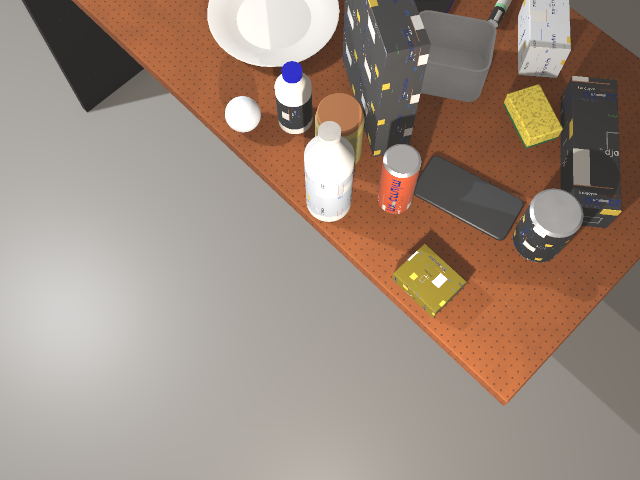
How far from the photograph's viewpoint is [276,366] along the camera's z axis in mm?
1805

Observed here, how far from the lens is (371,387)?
5.857ft

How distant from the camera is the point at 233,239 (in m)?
1.92

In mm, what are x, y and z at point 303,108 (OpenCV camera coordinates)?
(-25, -200, 1150)

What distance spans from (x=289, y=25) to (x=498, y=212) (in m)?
0.48

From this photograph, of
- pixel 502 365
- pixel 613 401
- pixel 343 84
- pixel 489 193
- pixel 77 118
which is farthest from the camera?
pixel 77 118

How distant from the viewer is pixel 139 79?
2.10 metres

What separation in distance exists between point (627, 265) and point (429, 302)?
31.2 centimetres

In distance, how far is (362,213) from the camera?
3.816ft

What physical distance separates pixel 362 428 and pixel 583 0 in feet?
4.54

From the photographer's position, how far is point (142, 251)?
6.280 feet

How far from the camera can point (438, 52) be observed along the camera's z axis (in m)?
1.27

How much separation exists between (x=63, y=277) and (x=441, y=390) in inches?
38.25

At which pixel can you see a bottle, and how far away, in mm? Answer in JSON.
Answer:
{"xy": [329, 173], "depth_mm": 1011}

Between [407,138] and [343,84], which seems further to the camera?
[343,84]

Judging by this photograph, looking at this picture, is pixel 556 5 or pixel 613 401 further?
pixel 613 401

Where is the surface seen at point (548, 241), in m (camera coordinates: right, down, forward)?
(0.318, 0.002, 1.051)

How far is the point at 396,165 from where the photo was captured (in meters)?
1.04
